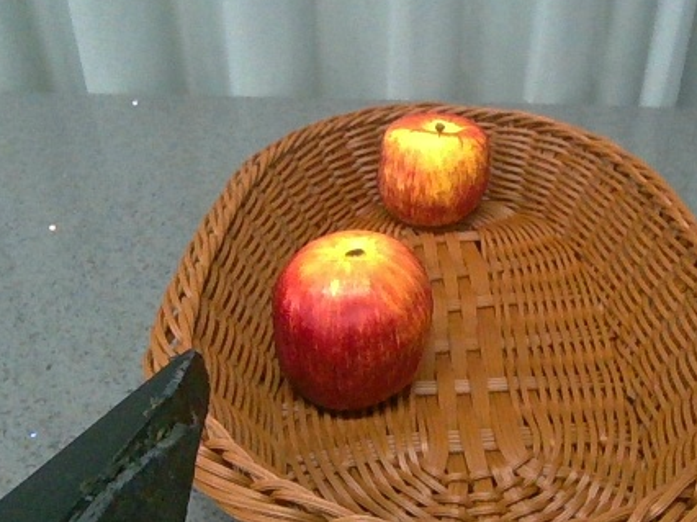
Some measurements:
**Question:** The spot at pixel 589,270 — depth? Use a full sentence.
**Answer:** From where the picture was taken, the spot at pixel 589,270 is about 35.4 cm away.

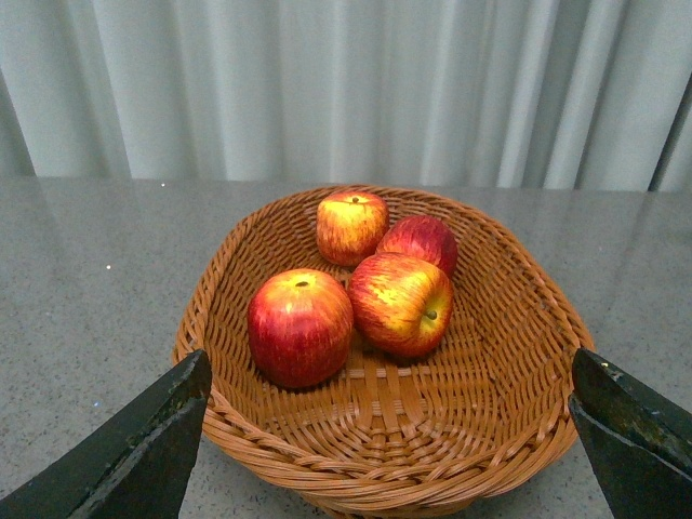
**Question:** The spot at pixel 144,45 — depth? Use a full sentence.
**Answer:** From where the picture was taken, the spot at pixel 144,45 is about 59.3 cm away.

